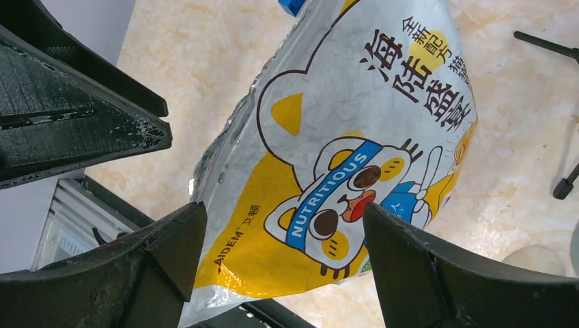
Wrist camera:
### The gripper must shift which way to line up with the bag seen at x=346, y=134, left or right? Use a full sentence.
With the gripper as reference, the bag sits to the right.

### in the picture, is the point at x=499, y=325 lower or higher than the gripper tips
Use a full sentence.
The point at x=499, y=325 is lower in the picture.

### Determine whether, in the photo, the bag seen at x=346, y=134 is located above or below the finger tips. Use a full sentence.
The bag seen at x=346, y=134 appears above the finger tips in the photo.

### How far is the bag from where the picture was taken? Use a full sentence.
The distance between the camera and the bag comes out to 18.2 centimeters.

